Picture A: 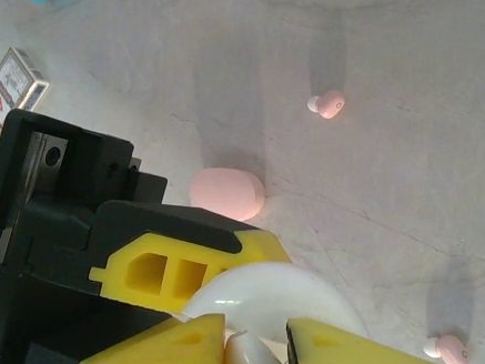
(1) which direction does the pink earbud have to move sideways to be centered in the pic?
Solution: Left
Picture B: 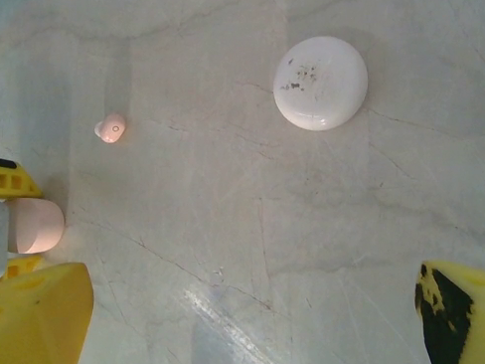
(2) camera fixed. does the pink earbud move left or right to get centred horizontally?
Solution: Right
